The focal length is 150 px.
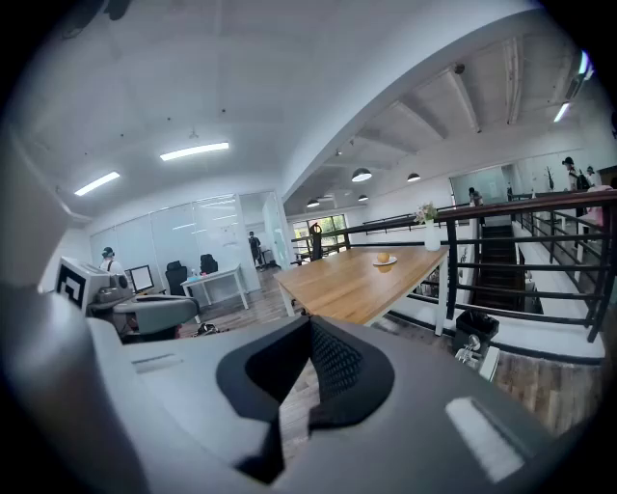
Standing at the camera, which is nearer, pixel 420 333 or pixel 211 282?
pixel 420 333

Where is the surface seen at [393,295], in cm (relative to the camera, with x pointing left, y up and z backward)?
(-30.6, -18.7, -48.8)

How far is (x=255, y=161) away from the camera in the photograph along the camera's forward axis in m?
3.421

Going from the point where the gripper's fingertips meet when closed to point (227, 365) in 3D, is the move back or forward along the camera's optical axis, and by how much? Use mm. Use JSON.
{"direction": "back", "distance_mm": 66}

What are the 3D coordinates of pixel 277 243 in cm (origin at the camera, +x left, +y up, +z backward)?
(105.8, 6.3, -436.9)

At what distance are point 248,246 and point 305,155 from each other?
243.4cm

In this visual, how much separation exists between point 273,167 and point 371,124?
289.6 centimetres

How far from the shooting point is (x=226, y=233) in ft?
10.547

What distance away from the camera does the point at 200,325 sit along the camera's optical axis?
80.30 inches

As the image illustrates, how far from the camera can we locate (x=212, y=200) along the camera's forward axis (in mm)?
3071

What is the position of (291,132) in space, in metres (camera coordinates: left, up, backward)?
(0.417, 2.325, -2.548)

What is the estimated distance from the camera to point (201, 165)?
9.206 ft

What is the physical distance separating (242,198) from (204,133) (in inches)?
77.67

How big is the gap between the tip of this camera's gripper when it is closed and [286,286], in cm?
81.2

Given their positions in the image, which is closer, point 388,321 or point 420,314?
point 420,314

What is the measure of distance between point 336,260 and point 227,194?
327.4 cm

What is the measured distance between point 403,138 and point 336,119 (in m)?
4.039

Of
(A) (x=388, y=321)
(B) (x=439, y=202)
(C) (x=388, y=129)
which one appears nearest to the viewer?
(A) (x=388, y=321)

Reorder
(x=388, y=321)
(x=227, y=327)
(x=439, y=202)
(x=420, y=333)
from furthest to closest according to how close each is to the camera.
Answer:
1. (x=439, y=202)
2. (x=227, y=327)
3. (x=388, y=321)
4. (x=420, y=333)

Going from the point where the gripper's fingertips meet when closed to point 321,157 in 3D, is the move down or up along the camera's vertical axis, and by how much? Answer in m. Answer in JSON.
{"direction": "up", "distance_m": 1.455}

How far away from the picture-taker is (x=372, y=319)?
1.455 feet

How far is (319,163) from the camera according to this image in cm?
230.7

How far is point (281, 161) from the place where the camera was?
11.149ft

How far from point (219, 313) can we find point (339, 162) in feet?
18.599

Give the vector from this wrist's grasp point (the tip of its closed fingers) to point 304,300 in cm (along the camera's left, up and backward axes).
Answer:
(2.8, -19.7, -53.4)

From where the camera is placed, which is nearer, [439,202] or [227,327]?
[227,327]

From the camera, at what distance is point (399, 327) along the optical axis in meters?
1.199
